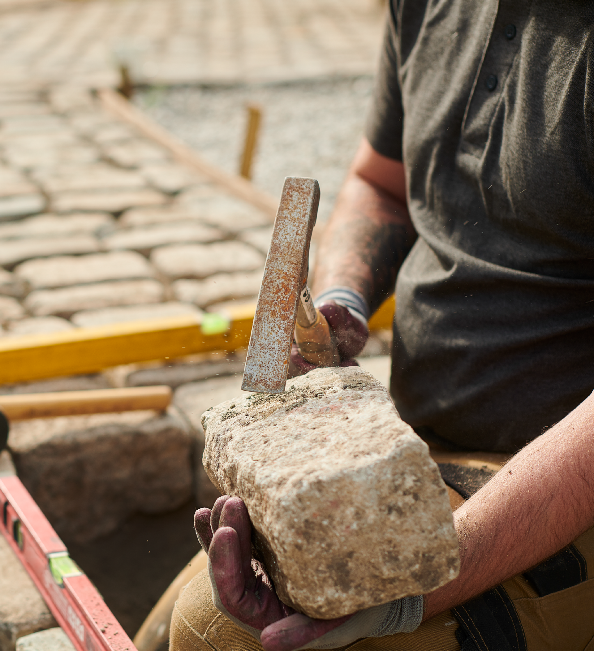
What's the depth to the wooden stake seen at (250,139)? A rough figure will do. 265 centimeters
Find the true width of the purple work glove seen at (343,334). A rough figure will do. 9 centimeters
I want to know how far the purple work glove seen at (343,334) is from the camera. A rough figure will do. 104 centimeters
